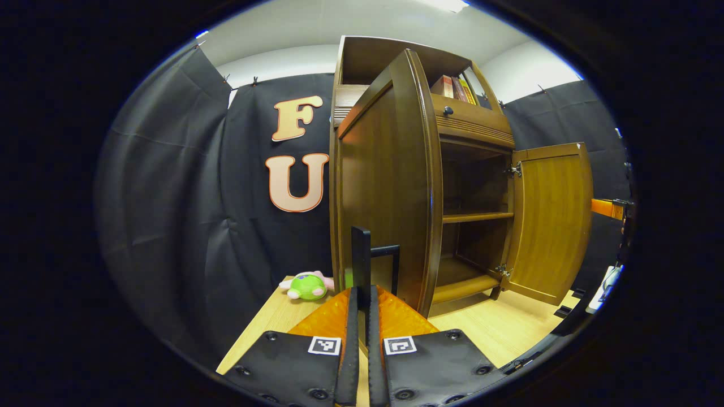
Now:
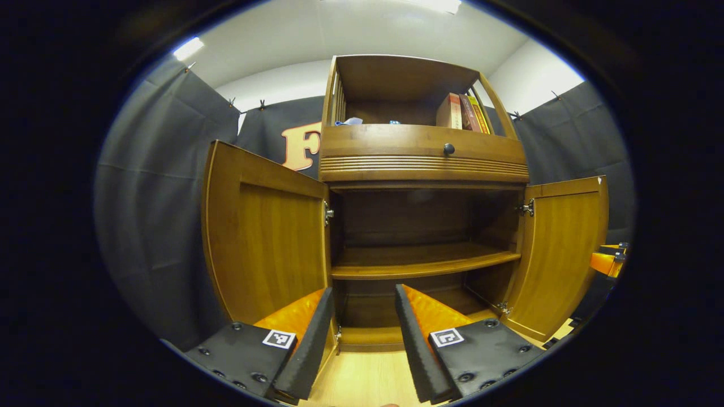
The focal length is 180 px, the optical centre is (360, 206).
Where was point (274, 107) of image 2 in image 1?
[266, 83]
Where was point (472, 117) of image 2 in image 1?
[462, 95]
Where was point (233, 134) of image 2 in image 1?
[223, 107]
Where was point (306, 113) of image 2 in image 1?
[299, 89]
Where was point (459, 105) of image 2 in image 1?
[451, 85]
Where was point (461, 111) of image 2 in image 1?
[453, 90]
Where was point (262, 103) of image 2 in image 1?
[255, 79]
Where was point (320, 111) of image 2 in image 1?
[315, 86]
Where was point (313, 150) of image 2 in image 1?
[306, 120]
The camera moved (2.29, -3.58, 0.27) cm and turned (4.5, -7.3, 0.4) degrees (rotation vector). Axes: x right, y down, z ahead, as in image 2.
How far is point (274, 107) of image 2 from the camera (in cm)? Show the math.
Match in image 1: (266, 83)
Lens distortion: too large to triangulate
Estimated depth ≈ 32.4 cm
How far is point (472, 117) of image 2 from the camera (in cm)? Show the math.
Match in image 1: (462, 95)
Lens distortion: too large to triangulate
Estimated depth ≈ 16.3 cm
